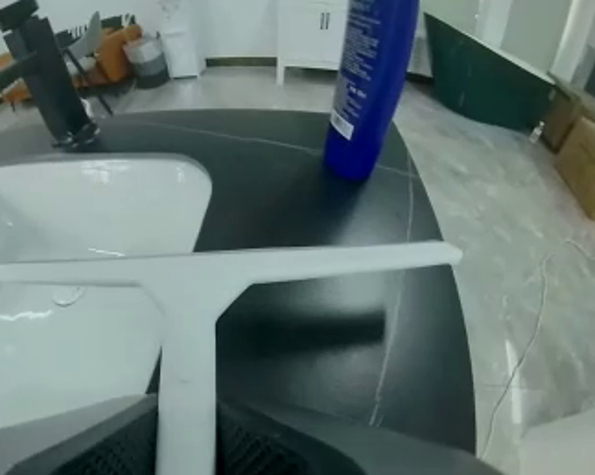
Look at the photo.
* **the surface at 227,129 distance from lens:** 0.289 metres
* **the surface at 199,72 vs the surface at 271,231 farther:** the surface at 199,72
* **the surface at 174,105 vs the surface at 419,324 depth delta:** 1.695 metres
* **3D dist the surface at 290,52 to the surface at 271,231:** 2.250 metres
